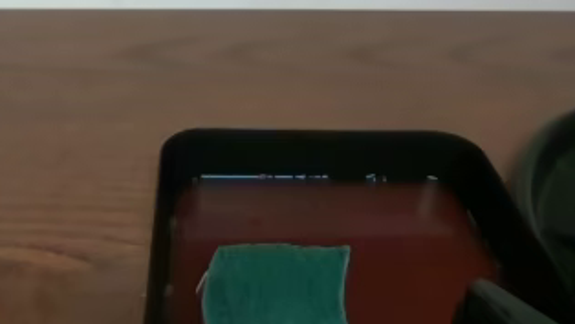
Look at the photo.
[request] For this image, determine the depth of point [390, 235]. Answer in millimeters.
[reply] I'd say 348mm.
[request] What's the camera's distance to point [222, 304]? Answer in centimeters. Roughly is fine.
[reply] Maybe 28cm.
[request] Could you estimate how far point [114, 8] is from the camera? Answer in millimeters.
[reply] 578mm.
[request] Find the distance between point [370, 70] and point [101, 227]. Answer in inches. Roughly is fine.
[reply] Around 11in.
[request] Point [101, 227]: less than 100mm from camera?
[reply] nope
